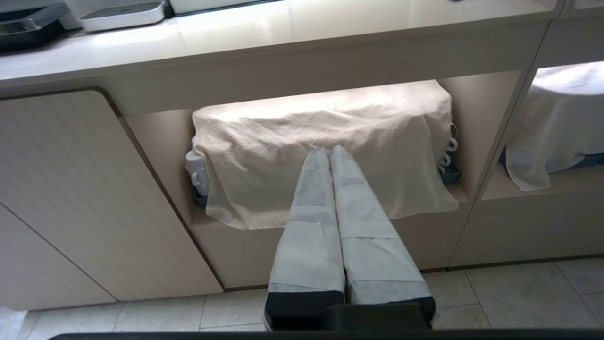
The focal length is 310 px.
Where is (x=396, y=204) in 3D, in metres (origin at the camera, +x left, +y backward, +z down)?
(-0.263, -0.861, 0.089)

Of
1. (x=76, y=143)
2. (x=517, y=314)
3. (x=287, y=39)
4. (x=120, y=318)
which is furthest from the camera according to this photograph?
(x=120, y=318)

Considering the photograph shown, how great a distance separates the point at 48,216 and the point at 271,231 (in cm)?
59.3

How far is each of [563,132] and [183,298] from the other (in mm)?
1331

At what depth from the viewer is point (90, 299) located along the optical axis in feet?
3.69

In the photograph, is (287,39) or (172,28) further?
(172,28)

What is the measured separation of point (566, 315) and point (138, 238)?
4.503ft

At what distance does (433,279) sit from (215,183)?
848 mm

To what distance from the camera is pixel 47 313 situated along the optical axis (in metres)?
1.18

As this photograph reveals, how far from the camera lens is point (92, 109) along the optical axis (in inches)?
23.24

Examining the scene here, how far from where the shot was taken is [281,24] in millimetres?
607

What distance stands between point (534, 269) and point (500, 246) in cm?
20.8

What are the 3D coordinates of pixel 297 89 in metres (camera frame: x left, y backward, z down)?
(0.011, -0.593, -0.163)

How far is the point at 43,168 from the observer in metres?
0.69

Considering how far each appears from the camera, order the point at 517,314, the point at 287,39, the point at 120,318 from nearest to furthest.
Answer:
the point at 287,39, the point at 517,314, the point at 120,318

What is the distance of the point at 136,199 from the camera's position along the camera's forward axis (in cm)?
76.5

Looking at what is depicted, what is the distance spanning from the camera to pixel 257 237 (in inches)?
36.16

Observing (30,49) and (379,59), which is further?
(30,49)

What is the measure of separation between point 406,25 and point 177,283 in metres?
1.03

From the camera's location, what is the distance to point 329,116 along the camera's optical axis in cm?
87.0

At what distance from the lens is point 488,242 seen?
1.01 metres

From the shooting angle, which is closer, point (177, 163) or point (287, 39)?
point (287, 39)

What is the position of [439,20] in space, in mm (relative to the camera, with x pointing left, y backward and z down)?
(-242, -538, -270)
